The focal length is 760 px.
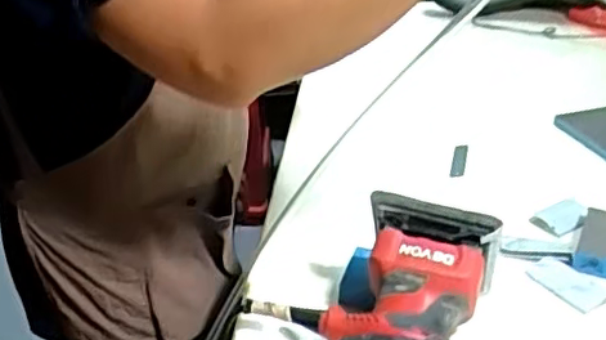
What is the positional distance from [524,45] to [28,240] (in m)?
0.900

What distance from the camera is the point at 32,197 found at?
724 mm

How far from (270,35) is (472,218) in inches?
10.25

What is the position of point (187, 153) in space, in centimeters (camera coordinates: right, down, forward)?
(-11.8, -1.6, 76.5)

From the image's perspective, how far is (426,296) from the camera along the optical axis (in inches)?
24.37

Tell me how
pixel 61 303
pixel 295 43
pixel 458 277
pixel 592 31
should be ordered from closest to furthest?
pixel 295 43, pixel 458 277, pixel 61 303, pixel 592 31

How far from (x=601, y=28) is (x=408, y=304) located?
0.908 m

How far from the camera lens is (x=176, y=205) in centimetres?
76.1

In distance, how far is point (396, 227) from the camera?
0.650 m

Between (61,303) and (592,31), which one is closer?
(61,303)

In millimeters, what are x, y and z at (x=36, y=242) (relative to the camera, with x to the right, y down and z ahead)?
(-269, 74, 755)

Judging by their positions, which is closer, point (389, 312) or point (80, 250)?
point (389, 312)

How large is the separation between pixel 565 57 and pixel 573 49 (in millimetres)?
28

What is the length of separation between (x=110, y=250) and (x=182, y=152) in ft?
0.401

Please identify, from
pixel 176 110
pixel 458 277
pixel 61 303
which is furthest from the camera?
pixel 61 303

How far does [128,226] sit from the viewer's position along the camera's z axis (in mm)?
741

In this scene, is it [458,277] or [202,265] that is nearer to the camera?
[458,277]

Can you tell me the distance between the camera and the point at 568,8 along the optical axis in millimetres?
1344

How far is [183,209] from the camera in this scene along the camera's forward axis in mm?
767

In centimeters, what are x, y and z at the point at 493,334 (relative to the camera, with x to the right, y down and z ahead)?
(18.8, 16.2, 75.4)

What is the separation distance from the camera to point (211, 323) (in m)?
0.839

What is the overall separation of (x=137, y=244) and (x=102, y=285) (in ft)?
0.205

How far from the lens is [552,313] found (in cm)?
74.4
